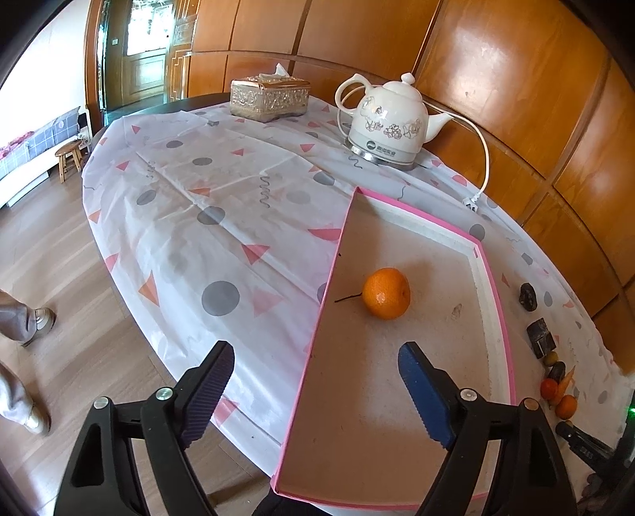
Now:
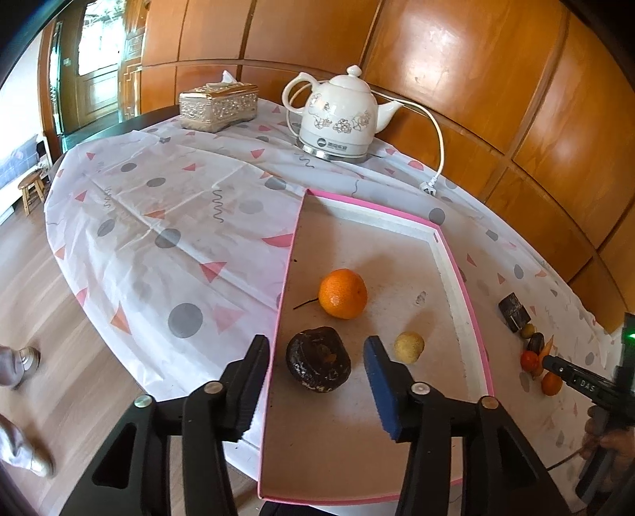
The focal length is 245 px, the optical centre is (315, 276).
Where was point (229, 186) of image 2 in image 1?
[278, 175]
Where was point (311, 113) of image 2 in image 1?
[363, 115]
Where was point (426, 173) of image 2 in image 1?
[469, 189]
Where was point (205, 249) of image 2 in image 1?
[249, 231]
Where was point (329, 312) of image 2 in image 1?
[371, 309]
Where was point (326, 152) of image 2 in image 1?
[374, 155]
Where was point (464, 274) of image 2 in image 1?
[499, 293]
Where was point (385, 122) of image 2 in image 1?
[434, 133]
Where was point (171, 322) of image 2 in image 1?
[205, 298]
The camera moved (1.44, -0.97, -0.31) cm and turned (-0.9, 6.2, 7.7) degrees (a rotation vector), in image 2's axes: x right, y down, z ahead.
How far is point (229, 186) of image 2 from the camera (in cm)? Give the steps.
Same point in image 1: (278, 175)
Lens distortion: too large to triangulate
Estimated depth ≈ 29.6 cm
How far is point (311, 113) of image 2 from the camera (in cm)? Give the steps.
Same point in image 1: (363, 115)
Lens distortion: too large to triangulate
Estimated depth ≈ 37.0 cm
